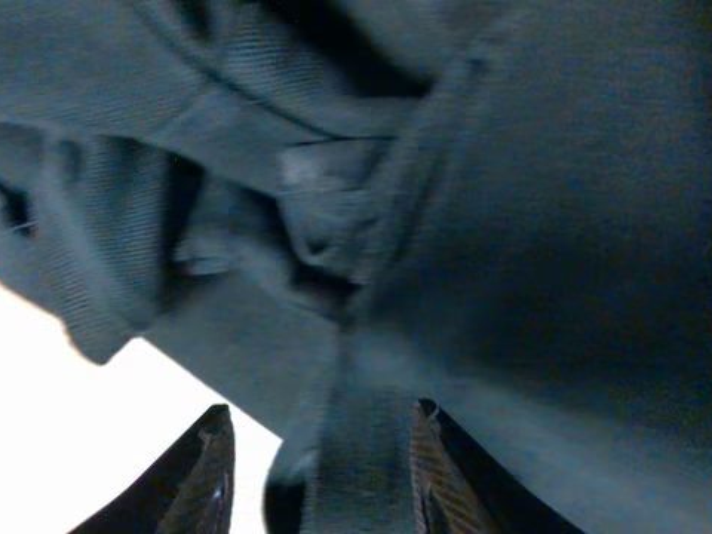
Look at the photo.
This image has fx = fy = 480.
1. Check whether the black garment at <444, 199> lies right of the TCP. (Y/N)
Y
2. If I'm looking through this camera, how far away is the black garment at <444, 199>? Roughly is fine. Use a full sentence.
The z-distance from the camera to the black garment at <444, 199> is 11 cm.
